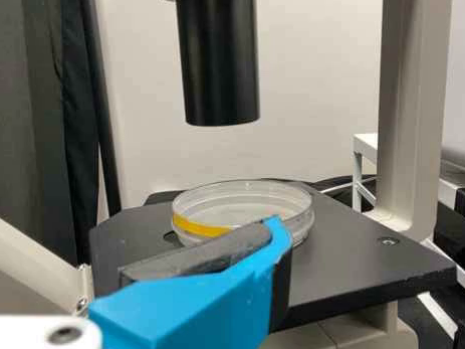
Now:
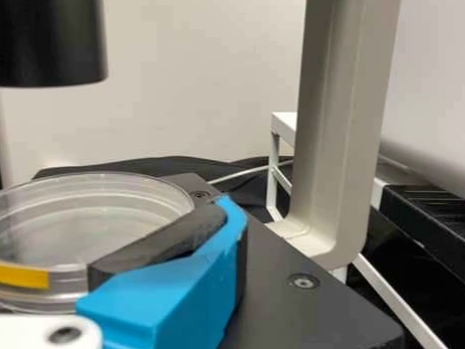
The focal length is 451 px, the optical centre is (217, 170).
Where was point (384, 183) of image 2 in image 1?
[457, 187]
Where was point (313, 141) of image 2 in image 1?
[391, 149]
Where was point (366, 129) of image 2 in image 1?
[430, 138]
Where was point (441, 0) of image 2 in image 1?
out of view
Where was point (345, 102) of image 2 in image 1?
[413, 119]
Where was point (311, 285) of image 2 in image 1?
[393, 243]
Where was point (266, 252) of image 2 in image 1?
[360, 227]
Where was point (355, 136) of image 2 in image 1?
[422, 143]
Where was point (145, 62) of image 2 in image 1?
hidden
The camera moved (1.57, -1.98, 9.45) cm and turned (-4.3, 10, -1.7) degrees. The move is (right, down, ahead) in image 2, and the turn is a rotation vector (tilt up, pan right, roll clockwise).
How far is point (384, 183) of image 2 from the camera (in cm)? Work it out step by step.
Same point in image 1: (457, 187)
Lens distortion: small
Without the rotation = (457, 187) rotated by (4.3, -10, 1.7) degrees = (364, 159)
Parallax in y = 159 - 183 = -24 px
Pixels from centre = 159 - 170 = -11 px
Depth = (focal length * move down - pixels from centre * move ahead) / parallax = (451 * (-1.98) - (-11) * 9.45) / (-24) = (-892.98 - (-103.95)) / (-24) = -789.03 / (-24) = 32.9 cm
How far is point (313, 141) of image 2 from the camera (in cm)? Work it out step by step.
Same point in image 1: (391, 149)
Lens distortion: small
Without the rotation = (391, 149) rotated by (4.3, -10, 1.7) degrees = (307, 121)
Parallax in y = 121 - 141 = -20 px
Pixels from centre = 121 - 170 = -49 px
Depth = (focal length * move down - pixels from centre * move ahead) / parallax = (451 * (-1.98) - (-49) * 9.45) / (-20) = (-892.98 - (-463.05)) / (-20) = -429.93 / (-20) = 21.5 cm
